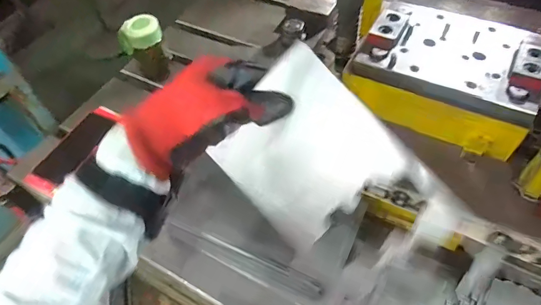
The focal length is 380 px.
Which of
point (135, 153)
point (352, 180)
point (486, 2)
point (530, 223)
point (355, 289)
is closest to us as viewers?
point (135, 153)

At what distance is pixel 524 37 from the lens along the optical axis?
508 millimetres

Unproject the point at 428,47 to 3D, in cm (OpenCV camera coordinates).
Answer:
(21.5, -14.2, 51.7)

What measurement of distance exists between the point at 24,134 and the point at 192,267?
0.678 meters

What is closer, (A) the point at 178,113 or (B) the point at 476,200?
(A) the point at 178,113

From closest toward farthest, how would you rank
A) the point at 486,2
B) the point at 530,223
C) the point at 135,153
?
the point at 135,153
the point at 530,223
the point at 486,2

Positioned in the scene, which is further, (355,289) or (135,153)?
(355,289)

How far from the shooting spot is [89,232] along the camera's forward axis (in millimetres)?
273

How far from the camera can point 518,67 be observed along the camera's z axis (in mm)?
471

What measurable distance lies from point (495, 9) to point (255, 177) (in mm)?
1261

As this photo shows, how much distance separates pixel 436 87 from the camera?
0.482 metres

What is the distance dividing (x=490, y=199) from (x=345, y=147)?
0.286 metres

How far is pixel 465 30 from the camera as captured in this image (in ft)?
1.744

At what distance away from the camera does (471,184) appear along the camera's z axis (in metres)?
0.497

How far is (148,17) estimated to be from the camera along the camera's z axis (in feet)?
2.484

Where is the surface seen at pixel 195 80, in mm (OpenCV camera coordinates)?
(-56, -53, 285)

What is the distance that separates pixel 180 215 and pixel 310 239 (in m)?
0.265

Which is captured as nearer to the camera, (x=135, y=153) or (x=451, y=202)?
(x=135, y=153)

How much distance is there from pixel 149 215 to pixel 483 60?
0.447 metres

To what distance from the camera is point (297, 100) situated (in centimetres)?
30.4

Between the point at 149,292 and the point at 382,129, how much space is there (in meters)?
1.314

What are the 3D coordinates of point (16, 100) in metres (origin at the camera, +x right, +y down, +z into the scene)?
(-0.623, -0.128, 0.937)

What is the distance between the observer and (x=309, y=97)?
0.303m
